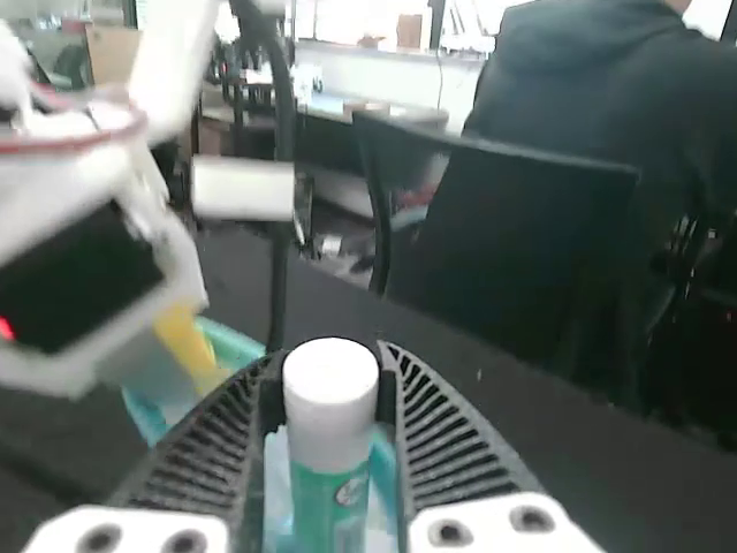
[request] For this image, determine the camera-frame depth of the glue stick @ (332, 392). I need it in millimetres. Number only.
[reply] 114
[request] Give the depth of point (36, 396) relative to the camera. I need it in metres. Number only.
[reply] 0.403
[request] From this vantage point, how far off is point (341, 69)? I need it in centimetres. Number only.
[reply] 286.3
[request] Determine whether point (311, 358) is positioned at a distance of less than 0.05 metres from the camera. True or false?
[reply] False
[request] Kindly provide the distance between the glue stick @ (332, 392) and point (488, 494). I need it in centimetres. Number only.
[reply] 4.1
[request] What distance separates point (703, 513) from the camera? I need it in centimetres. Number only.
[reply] 34.5
